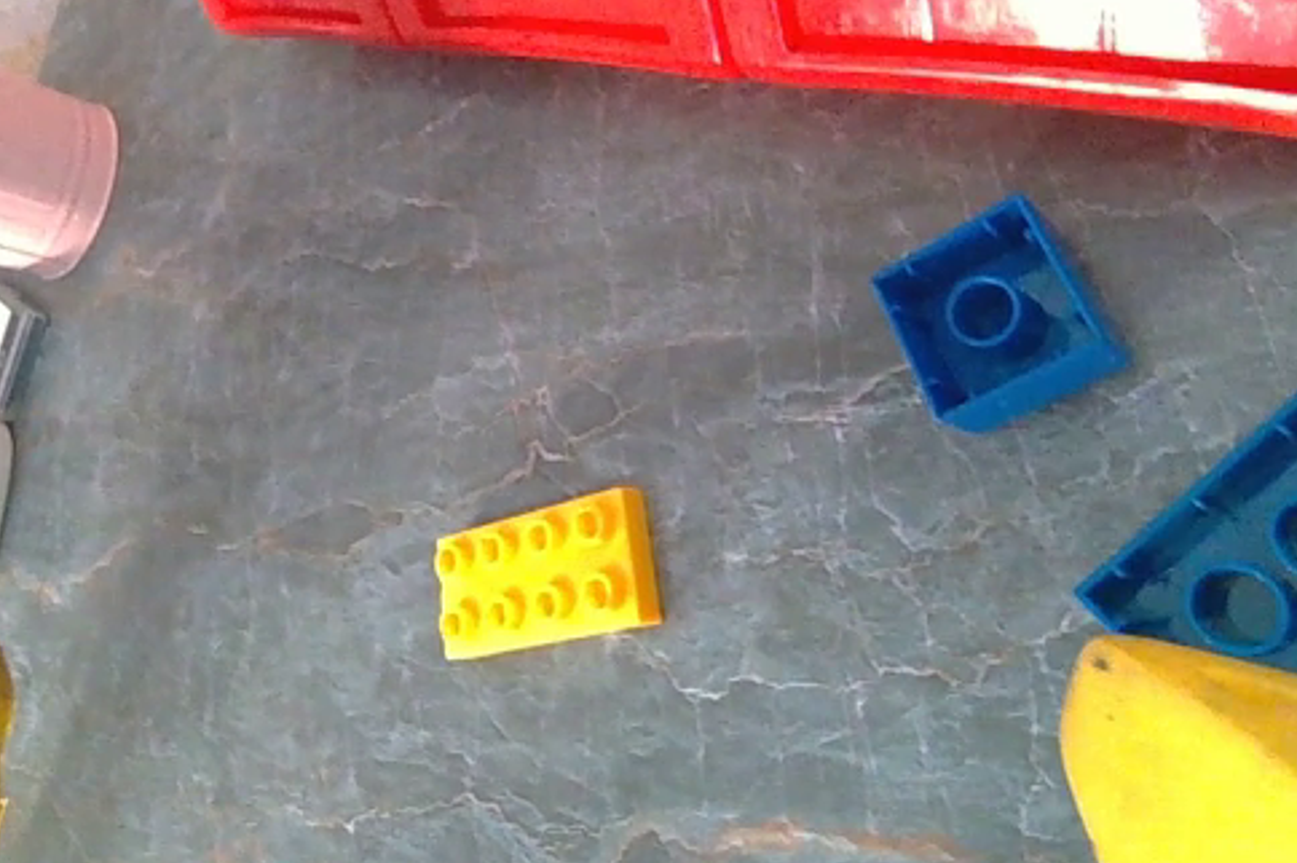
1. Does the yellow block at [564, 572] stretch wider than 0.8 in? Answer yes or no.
yes
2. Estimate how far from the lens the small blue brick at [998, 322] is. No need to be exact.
That's 8 in.
